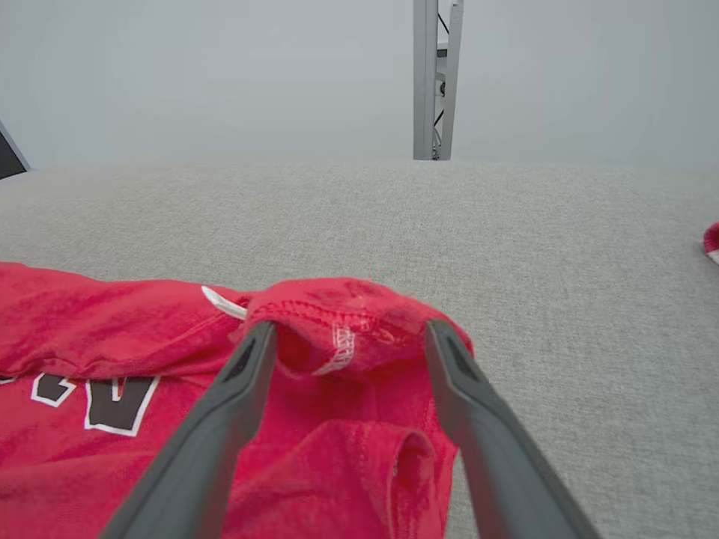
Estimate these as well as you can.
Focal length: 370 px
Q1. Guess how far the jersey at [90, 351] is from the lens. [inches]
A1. 7.0

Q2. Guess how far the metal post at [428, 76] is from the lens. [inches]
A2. 24.5

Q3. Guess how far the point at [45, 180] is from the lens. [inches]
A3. 18.4

